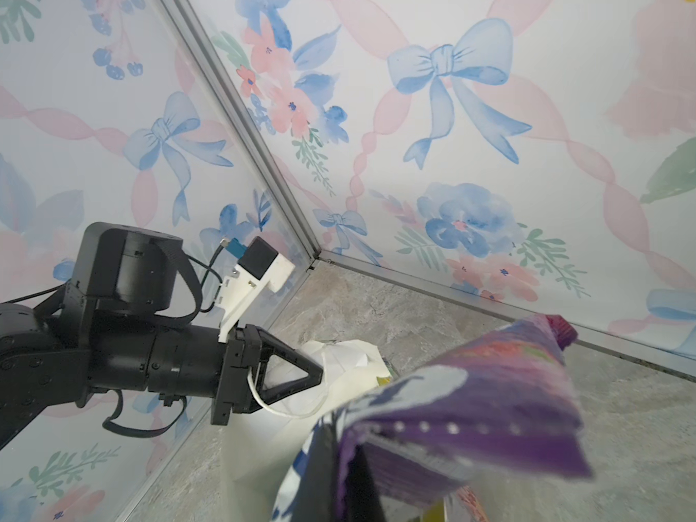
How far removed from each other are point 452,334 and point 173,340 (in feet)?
1.416

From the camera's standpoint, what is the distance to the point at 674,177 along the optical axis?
1.106 ft

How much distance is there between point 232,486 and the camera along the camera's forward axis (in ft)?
1.053

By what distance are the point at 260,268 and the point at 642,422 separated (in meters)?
0.474

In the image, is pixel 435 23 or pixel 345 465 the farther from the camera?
pixel 435 23

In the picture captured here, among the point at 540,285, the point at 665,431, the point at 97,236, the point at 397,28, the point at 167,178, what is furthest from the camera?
the point at 167,178

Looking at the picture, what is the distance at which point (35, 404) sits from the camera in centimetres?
22.7

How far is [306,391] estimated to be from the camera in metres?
0.351

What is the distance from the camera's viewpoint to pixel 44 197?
45.7cm

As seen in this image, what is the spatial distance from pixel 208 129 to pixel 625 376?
2.395 feet

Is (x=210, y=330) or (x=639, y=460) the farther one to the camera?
(x=639, y=460)

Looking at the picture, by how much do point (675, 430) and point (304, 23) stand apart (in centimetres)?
64.2

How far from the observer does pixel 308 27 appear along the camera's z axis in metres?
0.446

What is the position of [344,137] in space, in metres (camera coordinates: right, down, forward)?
(-0.009, -0.187, 0.552)

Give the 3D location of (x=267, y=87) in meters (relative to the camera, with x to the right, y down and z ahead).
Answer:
(-0.137, -0.274, 0.569)

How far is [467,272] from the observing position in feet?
1.994

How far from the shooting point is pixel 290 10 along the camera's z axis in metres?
0.444

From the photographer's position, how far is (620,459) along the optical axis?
0.412 meters

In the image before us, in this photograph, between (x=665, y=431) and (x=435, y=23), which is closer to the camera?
(x=435, y=23)

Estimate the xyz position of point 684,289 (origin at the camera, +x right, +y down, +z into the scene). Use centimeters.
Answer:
(38.4, 3.0, 40.8)

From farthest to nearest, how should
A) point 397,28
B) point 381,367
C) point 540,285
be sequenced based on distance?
point 540,285 > point 397,28 > point 381,367

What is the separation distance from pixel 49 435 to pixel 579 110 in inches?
31.60

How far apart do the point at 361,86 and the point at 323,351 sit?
1.089 ft
